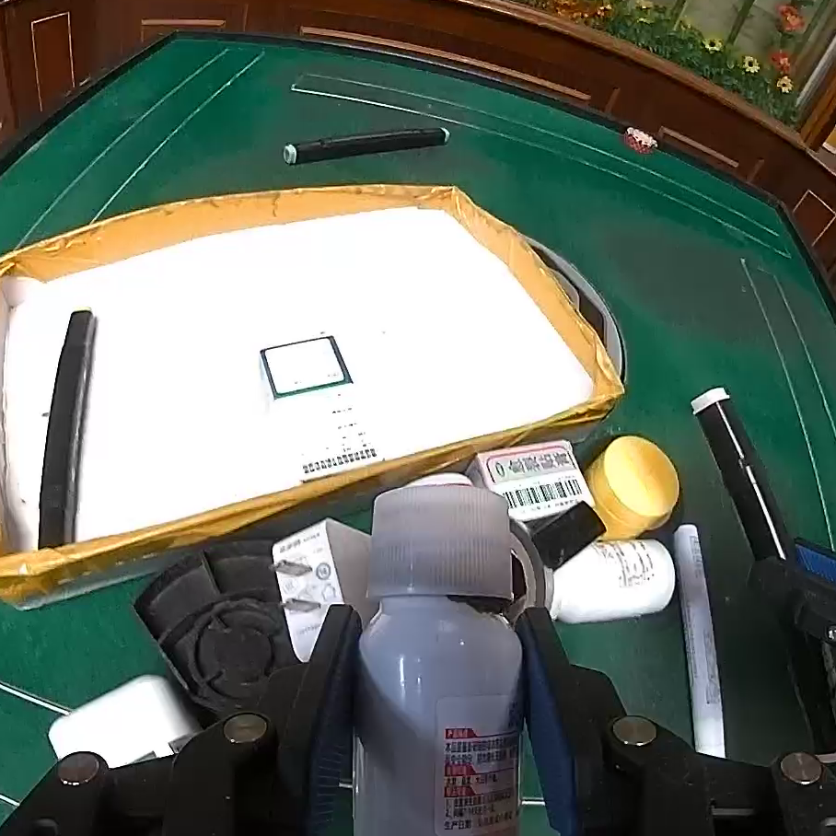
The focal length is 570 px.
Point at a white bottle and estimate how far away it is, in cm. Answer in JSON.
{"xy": [435, 755], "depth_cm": 8.9}
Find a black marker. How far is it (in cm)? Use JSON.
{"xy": [395, 140], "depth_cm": 39.5}
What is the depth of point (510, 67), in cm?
101.9
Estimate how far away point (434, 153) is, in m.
0.416
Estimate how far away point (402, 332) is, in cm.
29.7
